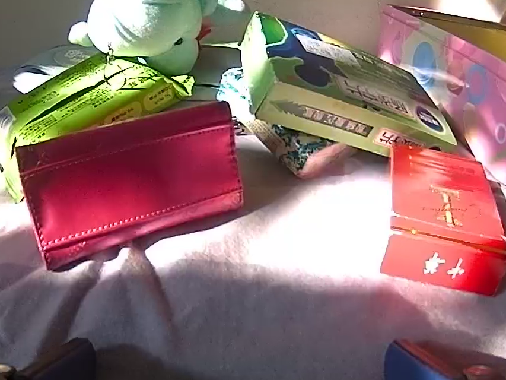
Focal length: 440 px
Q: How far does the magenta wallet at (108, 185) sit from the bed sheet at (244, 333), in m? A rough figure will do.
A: about 0.08 m
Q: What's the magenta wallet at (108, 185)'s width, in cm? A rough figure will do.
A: about 5 cm
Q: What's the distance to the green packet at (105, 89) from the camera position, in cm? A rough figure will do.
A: about 25 cm
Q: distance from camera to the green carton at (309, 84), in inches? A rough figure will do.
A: about 8 in
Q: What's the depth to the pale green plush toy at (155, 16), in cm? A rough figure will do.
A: about 22 cm
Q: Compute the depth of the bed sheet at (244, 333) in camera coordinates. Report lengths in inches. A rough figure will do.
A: about 6 in
